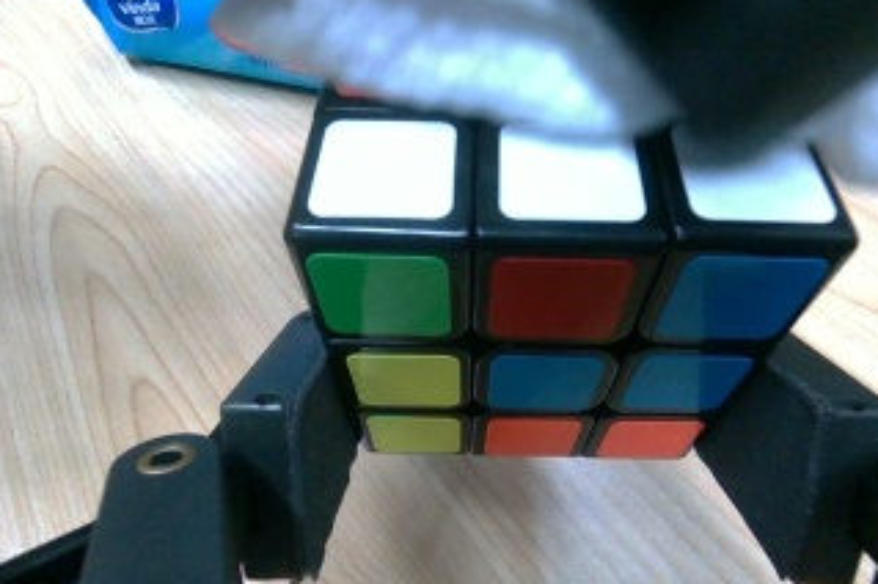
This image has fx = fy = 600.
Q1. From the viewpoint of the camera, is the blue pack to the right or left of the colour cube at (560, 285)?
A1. Left.

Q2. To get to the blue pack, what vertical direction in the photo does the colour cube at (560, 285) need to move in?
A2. Up.

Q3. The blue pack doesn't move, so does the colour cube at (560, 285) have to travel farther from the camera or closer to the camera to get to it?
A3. Farther.

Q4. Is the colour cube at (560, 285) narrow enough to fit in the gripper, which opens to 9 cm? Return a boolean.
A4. True

